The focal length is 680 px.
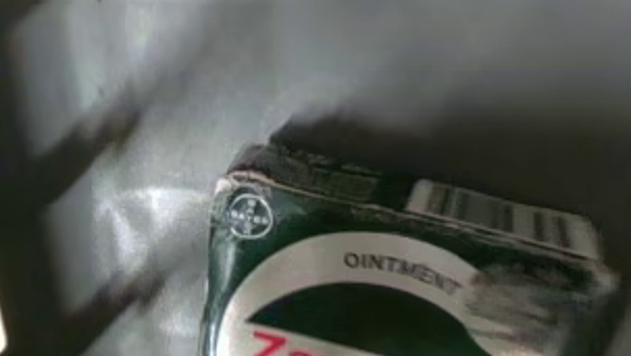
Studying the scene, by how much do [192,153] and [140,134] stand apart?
1.1 cm

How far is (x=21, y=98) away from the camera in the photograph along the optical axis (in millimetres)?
137

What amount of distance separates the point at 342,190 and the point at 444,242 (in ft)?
0.063

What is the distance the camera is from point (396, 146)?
12.3cm

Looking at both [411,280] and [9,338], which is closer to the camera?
[411,280]

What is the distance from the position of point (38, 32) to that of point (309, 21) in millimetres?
53

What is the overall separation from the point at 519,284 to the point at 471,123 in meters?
0.031

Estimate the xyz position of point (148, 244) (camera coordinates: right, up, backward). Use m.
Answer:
(-0.035, -0.014, -0.145)

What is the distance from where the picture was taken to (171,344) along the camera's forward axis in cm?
15.2

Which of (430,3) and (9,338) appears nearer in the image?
(430,3)

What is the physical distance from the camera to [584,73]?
110mm

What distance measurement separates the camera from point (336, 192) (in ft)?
0.355

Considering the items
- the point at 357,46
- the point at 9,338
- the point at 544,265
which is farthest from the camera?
the point at 9,338

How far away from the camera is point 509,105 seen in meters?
0.115

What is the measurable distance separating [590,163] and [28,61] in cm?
10.6

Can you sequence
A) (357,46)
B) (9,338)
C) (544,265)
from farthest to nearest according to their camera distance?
(9,338) → (357,46) → (544,265)

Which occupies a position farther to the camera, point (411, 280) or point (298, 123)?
point (298, 123)

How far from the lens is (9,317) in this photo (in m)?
0.140

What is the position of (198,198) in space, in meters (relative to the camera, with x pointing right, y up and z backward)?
(-0.023, -0.004, -0.138)

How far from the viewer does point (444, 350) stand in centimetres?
10.7

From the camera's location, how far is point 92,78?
13.6 cm

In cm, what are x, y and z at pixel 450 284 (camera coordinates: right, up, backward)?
(2.1, -1.6, -10.3)

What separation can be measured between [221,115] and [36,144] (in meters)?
0.039
